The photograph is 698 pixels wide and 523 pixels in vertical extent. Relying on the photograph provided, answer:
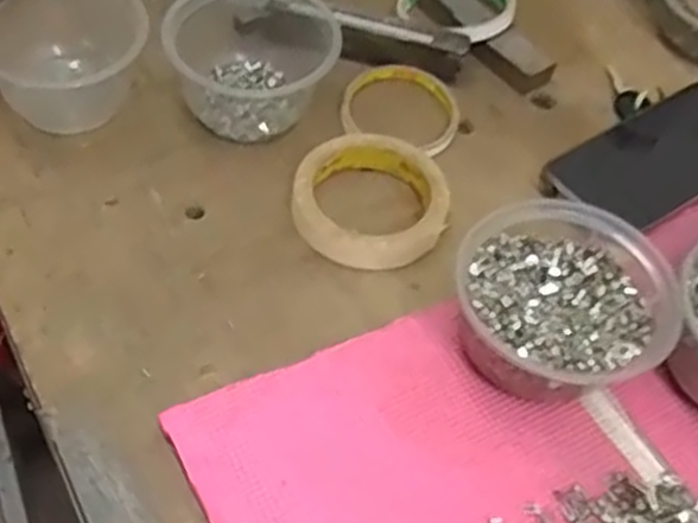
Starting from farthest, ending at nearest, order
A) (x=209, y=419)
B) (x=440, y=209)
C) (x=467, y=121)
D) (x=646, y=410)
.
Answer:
(x=467, y=121) > (x=440, y=209) > (x=646, y=410) > (x=209, y=419)

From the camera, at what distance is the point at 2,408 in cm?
105.8

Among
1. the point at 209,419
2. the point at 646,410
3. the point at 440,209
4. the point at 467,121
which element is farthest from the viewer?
the point at 467,121

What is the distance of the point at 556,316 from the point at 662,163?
33.0 centimetres

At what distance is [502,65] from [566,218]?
191 mm

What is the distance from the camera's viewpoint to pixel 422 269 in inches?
21.70

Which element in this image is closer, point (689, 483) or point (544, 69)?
point (689, 483)

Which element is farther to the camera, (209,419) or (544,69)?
(544,69)

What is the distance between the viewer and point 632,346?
467mm

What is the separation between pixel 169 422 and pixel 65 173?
206mm

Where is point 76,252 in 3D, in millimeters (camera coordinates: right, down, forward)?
(-173, -6, 522)

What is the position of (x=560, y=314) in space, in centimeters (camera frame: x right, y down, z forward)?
(11.4, 3.2, 48.6)

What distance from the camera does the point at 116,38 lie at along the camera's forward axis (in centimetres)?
60.9

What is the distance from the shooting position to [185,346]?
0.491m

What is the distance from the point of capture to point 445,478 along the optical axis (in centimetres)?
45.2

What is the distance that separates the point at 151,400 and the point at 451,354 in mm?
175

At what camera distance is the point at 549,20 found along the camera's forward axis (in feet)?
2.306

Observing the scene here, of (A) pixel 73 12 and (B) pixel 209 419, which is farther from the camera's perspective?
(A) pixel 73 12

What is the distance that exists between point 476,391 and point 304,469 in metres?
0.111

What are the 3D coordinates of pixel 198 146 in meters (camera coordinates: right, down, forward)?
(-0.108, -0.080, 0.601)

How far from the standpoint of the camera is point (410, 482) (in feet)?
1.470

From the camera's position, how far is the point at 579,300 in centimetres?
49.8

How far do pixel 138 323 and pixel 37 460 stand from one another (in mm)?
693
